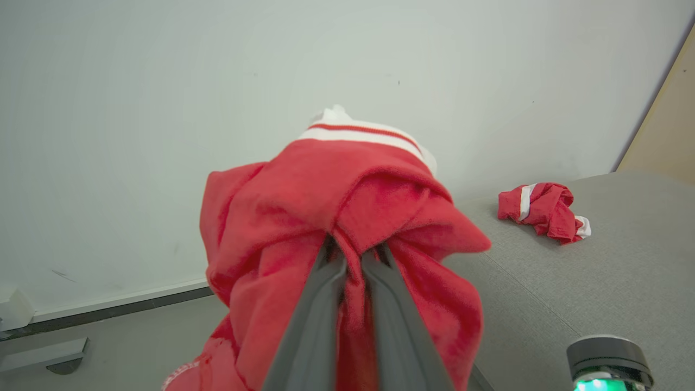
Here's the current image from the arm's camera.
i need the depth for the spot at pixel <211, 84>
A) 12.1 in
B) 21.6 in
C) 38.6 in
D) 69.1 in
B
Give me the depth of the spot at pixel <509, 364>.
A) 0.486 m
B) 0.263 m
A
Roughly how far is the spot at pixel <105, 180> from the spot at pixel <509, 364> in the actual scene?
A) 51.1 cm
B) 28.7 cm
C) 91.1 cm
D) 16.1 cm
C
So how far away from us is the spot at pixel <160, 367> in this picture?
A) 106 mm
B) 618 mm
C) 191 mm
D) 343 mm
B
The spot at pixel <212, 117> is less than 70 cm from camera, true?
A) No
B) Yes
B
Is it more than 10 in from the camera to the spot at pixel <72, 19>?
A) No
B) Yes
B
